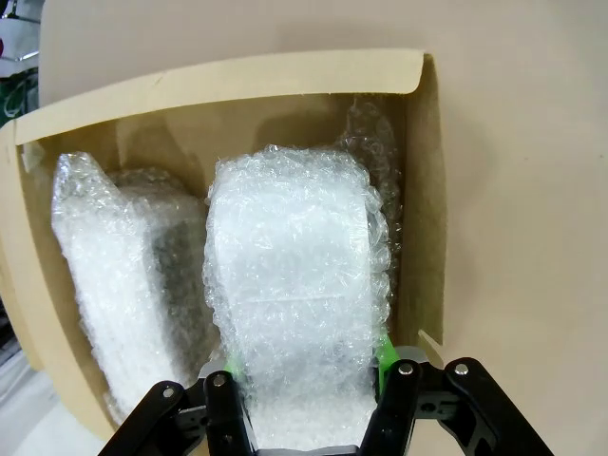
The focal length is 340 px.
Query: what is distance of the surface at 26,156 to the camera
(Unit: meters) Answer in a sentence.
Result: The range from the camera to the surface at 26,156 is 0.124 m.
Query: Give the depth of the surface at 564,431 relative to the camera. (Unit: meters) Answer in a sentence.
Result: The camera sees the surface at 564,431 at a depth of 0.236 m.
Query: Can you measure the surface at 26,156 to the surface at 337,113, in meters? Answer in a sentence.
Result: The segment joining the surface at 26,156 and the surface at 337,113 has a length of 0.164 m.
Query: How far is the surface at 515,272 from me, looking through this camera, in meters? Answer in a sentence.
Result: Seen from the camera, the surface at 515,272 lies at a depth of 0.194 m.
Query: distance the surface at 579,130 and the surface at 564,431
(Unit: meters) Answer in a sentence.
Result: Between the surface at 579,130 and the surface at 564,431, the distance is 0.294 m.
